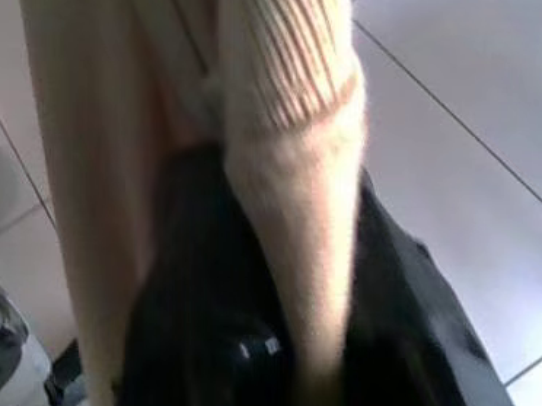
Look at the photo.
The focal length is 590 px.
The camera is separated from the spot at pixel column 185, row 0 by 78 mm.
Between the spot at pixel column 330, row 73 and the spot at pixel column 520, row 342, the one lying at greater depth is the spot at pixel column 520, row 342.
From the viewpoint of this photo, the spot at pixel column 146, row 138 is 89 mm away.
